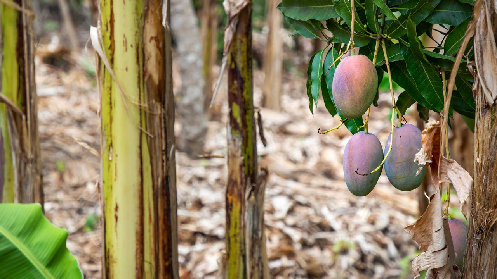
dist the mango leaf @ x=424, y=79 to the ripe mango @ x=404, y=158: 14.4cm
camera range to the fruit stalk @ x=446, y=141: 87.4cm
camera range to the mango cluster: 92.7cm
measured depth of the ripe mango @ x=404, y=158: 92.0cm
estimated depth of the mango leaf @ x=424, y=79: 94.6cm
the dried brown leaf @ x=429, y=238 camera distance: 93.5cm
estimated depth of pixel x=366, y=142: 93.0cm
pixel x=493, y=234 distance from viewpoint: 90.0cm
